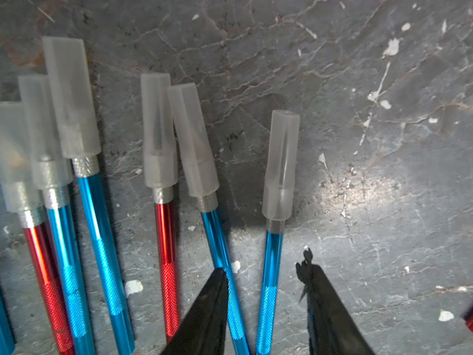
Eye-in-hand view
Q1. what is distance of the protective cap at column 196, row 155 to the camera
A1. 9.8 cm

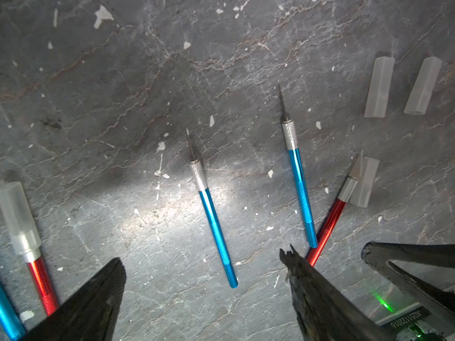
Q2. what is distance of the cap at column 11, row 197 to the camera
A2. 10.8 cm

